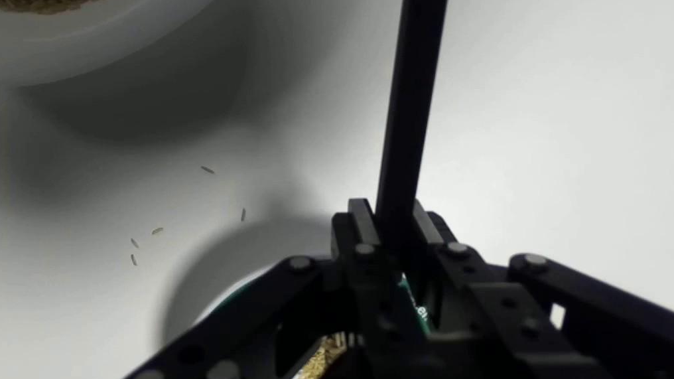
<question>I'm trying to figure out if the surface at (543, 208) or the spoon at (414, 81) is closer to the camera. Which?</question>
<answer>That would be the spoon at (414, 81).</answer>
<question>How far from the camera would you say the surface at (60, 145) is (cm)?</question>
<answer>24.0 cm, roughly.</answer>
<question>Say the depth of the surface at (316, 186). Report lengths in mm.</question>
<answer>About 278 mm.</answer>
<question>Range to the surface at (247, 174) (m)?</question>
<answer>I'd estimate 0.267 m.</answer>
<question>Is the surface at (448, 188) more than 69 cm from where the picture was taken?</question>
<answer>no</answer>
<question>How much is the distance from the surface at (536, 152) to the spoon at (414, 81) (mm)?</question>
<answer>199 mm or so.</answer>
